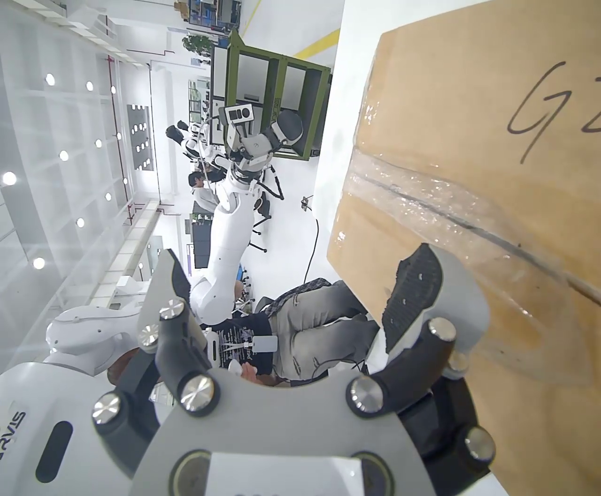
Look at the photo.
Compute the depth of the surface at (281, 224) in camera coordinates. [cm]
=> 283
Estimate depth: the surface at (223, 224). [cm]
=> 57
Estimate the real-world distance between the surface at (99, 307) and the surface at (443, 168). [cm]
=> 62
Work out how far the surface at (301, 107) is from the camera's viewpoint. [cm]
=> 172
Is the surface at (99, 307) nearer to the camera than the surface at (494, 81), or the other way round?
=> surface at (494, 81)
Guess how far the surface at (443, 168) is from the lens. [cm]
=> 14
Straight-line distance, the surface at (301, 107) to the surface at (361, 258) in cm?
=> 183
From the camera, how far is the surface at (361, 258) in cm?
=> 23
